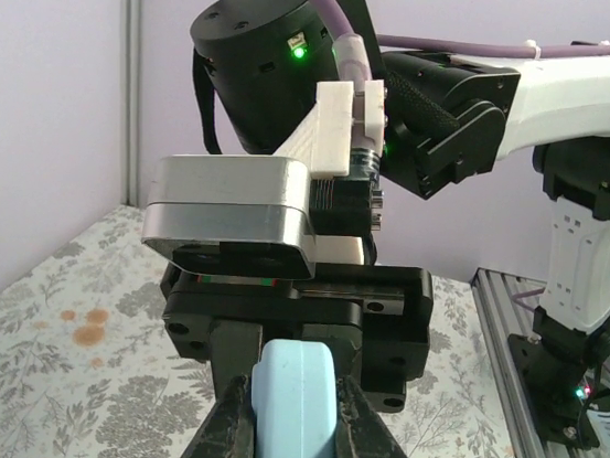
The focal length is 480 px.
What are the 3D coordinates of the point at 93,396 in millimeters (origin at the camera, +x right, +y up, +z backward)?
(-240, -189, -524)

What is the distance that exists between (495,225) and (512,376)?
32.5cm

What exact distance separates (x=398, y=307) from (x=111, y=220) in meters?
0.826

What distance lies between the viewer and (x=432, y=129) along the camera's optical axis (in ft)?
0.769

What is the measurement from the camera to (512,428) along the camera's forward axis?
0.596m

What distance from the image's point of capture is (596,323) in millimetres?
555

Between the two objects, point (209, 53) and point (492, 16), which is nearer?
point (209, 53)

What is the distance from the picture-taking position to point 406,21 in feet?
2.593

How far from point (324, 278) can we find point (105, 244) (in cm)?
73.3

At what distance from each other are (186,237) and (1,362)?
1.844 ft

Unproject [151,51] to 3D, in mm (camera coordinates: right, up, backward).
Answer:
(-285, 329, -871)

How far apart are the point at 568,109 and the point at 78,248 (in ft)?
2.403

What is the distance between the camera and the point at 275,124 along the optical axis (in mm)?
200

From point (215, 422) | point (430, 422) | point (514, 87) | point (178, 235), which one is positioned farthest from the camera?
point (430, 422)

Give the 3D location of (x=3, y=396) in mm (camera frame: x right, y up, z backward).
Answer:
(-331, -184, -503)

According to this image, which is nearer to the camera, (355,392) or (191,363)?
(355,392)

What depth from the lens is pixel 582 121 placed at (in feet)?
1.089

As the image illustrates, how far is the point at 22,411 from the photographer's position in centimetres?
49.0

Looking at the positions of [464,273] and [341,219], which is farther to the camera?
[464,273]

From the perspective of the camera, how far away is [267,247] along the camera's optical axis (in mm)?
117

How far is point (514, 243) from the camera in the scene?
92.4 centimetres

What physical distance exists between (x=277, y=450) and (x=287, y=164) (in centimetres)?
7.0

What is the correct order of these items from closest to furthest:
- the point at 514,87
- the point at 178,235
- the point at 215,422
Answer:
the point at 215,422
the point at 178,235
the point at 514,87
